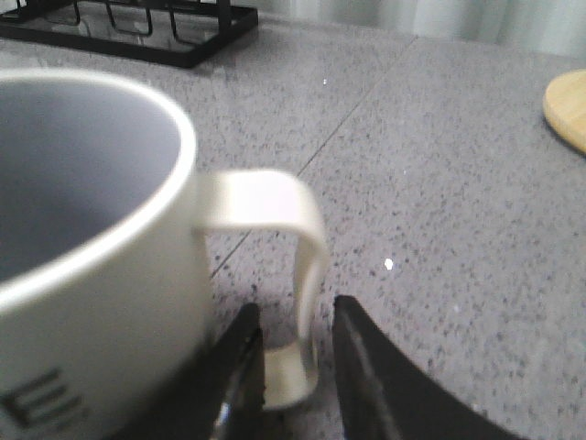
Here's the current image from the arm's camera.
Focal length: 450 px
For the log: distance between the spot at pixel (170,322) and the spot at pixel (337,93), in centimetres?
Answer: Estimated: 27.0 centimetres.
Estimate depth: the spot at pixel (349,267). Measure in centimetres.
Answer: Roughly 18.8 centimetres.
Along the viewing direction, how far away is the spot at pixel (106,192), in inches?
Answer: Its depth is about 4.6 inches.
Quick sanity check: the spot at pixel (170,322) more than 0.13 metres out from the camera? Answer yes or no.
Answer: no
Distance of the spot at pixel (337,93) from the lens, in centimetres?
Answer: Looks like 32.3 centimetres.
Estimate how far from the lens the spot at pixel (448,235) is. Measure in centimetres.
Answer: The depth is 20.4 centimetres.
